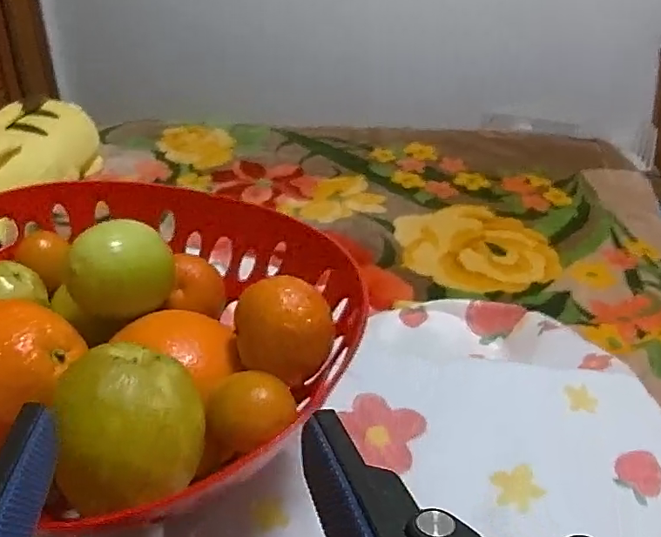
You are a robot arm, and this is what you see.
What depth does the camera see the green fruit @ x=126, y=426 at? 15 centimeters
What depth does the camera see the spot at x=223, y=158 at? 123 centimeters
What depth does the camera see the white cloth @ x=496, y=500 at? 25 centimeters
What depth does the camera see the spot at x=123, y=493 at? 14 centimeters
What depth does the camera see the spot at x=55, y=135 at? 98 centimeters
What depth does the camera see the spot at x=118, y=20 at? 190 centimeters
